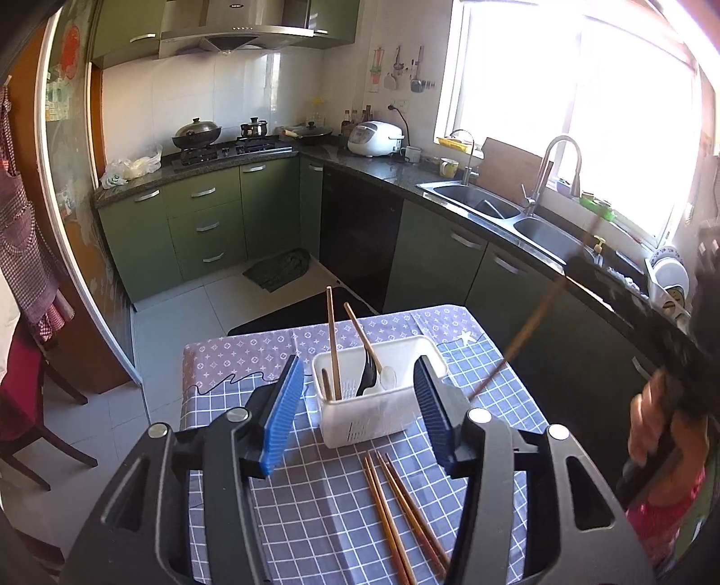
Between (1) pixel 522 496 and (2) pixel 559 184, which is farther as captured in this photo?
(2) pixel 559 184

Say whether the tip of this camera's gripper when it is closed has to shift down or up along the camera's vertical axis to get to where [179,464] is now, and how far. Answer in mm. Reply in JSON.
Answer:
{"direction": "down", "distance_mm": 17}

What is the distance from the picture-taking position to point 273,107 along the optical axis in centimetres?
171.2

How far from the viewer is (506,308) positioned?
87.1 centimetres

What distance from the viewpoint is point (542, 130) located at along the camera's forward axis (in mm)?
992

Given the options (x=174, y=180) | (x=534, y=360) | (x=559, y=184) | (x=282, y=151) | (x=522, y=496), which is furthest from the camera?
(x=282, y=151)

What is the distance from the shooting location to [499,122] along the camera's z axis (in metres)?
1.158

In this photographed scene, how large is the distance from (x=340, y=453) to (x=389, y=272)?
1.053 meters

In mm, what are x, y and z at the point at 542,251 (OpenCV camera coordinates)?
(607, -143, 756)

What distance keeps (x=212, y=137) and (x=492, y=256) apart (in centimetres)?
164.6

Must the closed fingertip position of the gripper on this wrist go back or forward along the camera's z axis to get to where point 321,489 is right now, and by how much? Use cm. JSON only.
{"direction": "forward", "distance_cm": 17.3}

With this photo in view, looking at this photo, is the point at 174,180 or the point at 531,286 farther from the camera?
the point at 174,180

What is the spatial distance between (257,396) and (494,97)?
1718mm

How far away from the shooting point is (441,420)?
3.10 inches

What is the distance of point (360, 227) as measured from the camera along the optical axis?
1386mm

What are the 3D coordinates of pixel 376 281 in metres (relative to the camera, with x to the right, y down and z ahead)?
(0.100, -0.070, 1.445)

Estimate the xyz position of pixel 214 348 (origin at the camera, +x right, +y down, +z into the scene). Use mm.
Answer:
(-271, 101, 470)

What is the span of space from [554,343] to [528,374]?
17.7cm

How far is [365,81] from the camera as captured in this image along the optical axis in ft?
5.122

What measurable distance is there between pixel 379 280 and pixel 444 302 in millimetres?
415

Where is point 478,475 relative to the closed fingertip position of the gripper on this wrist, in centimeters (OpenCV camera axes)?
(3.1, 1.1, -7.6)

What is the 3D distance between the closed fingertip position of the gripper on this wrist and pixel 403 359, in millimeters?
218

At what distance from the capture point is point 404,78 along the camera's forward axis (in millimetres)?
1352

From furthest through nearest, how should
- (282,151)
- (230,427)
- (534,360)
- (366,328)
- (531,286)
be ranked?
1. (282,151)
2. (534,360)
3. (531,286)
4. (366,328)
5. (230,427)

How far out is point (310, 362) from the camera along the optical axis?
0.476m

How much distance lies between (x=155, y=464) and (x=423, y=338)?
0.311 m

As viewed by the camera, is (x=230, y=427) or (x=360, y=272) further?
(x=360, y=272)
